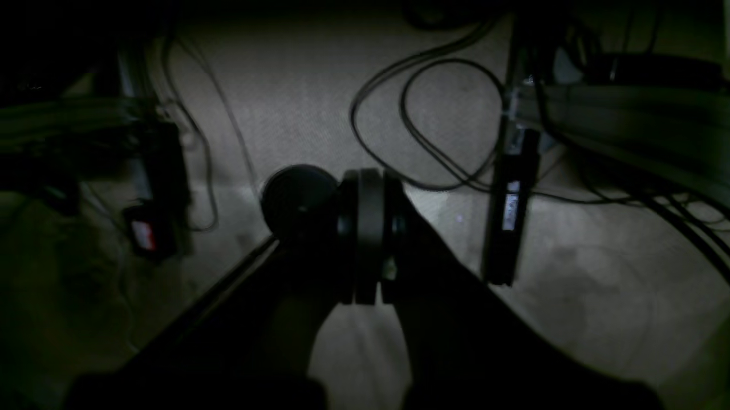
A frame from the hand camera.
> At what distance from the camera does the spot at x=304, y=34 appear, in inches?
7.8 in
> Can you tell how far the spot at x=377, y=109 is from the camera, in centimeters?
21.3 cm
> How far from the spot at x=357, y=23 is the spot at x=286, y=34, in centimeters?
4.8 cm
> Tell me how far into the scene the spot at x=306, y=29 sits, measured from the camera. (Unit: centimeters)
19.8 cm
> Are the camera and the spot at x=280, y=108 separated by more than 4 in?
Yes
